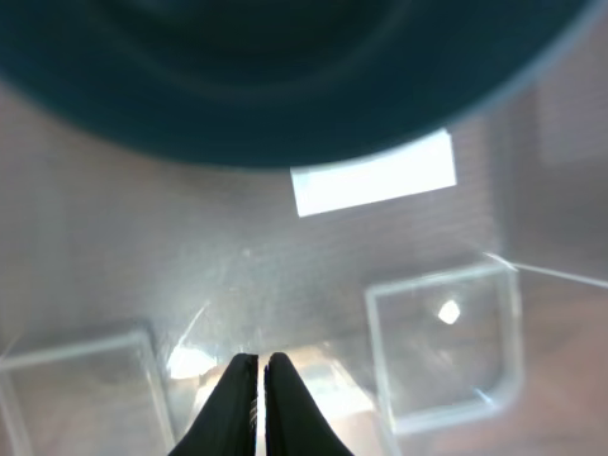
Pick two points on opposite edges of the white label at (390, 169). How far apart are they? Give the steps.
Real size: about 7.3 cm
Endpoints: (294, 190), (454, 156)
Apparent size = sqrt((454 - 294)^2 + (190 - 156)^2) = 164 px
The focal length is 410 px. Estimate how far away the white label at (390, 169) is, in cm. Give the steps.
Distance = focal length * real size / apparent size = 410 * 7.3 / 164 = 18.2 cm
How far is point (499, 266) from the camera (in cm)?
19.4
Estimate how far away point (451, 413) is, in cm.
20.7
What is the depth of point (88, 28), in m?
0.15
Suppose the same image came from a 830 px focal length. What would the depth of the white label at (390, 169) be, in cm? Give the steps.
Distance = focal length * real size / apparent size = 830 * 7.3 / 164 = 36.9 cm
